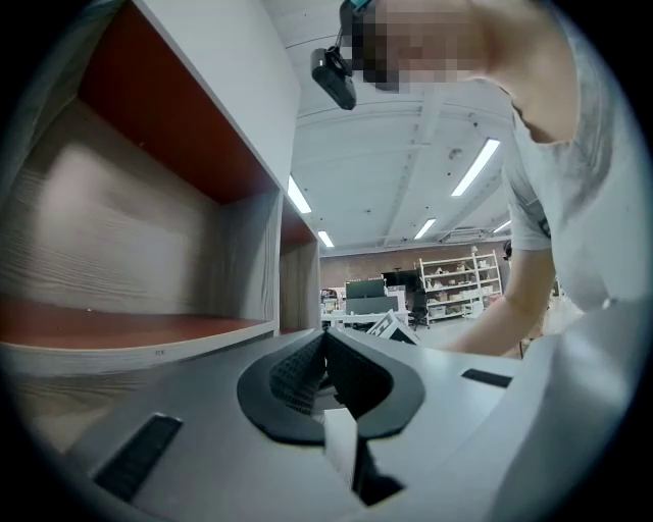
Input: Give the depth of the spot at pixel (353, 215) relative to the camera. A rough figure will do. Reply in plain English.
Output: 349 cm, roughly.
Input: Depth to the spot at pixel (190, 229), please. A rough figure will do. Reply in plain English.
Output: Estimated at 21 cm.
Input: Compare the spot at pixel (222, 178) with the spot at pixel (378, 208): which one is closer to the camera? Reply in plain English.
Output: The spot at pixel (222, 178).
